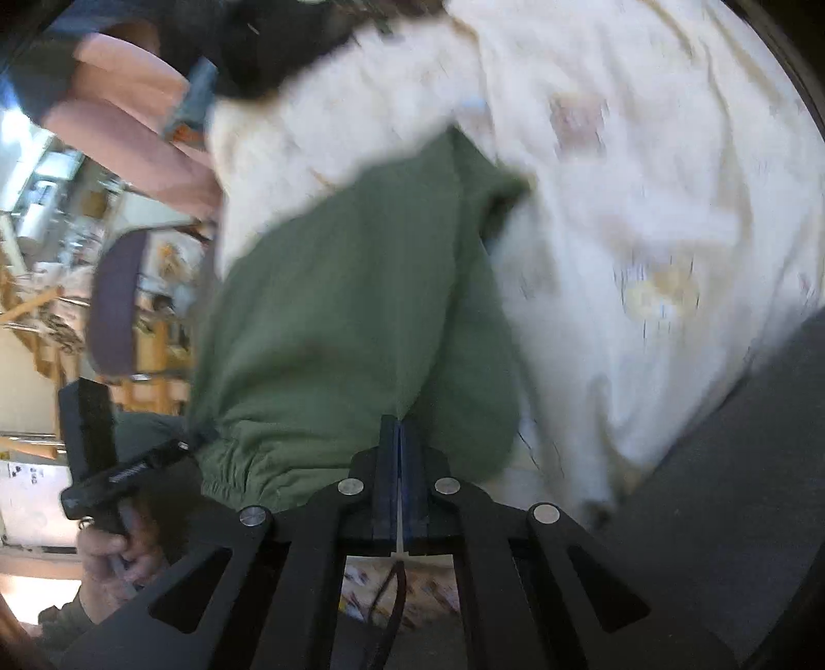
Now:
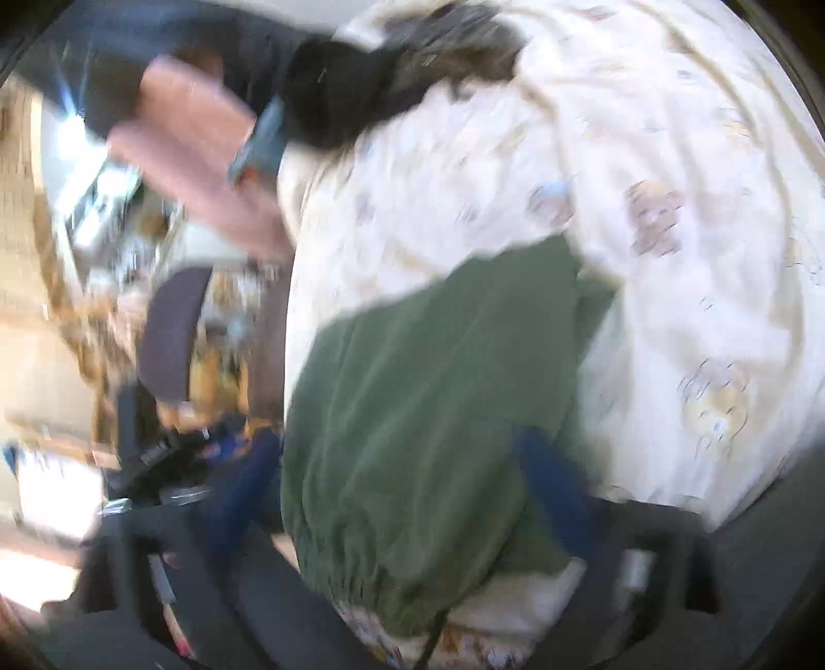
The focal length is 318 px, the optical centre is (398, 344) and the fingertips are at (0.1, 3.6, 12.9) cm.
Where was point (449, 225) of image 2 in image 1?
[370, 150]
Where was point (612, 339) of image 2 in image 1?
[533, 232]
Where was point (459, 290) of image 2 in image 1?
[357, 196]
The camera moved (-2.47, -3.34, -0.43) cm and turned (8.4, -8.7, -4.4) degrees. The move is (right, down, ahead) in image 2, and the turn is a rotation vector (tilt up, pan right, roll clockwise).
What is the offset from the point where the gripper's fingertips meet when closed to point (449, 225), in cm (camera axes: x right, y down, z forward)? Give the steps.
Match in image 1: (370, 150)
Lens distortion: too large to triangulate
Depth by eye ≈ 32.8 cm
Right of the camera ≈ 5.6 cm
Down from the camera ≈ -13.1 cm
From the fingertips = (right, down, depth) - fingertips = (5.6, -13.1, 32.8) - (0.1, 3.6, 12.9) = (5.5, -16.7, 19.9) cm
Would the fingertips close on that exact spot? no
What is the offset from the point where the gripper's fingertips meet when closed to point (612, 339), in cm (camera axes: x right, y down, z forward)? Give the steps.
Match in image 1: (533, 232)
Lens distortion: too large to triangulate
Depth by eye ≈ 17.8 cm
Right of the camera ≈ 14.4 cm
Down from the camera ≈ -0.3 cm
From the fingertips = (right, down, depth) - fingertips = (14.4, -0.3, 17.8) - (0.1, 3.6, 12.9) = (14.3, -3.9, 4.9) cm
Would the fingertips close on that exact spot? no
